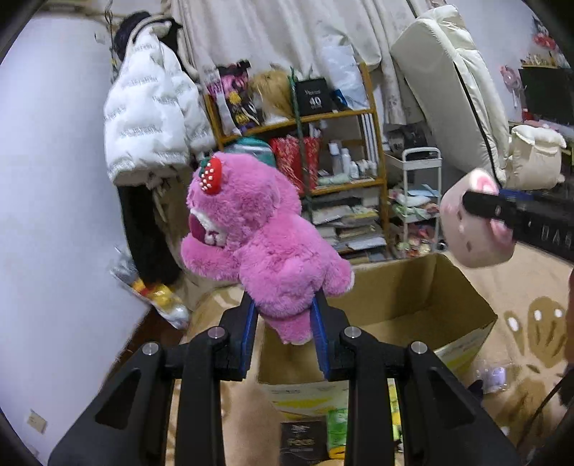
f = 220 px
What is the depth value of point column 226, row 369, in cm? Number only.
6.1
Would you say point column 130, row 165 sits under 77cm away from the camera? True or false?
True
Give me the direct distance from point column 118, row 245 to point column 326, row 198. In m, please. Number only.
1.025
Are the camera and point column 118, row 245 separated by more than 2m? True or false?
False
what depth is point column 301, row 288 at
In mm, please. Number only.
101
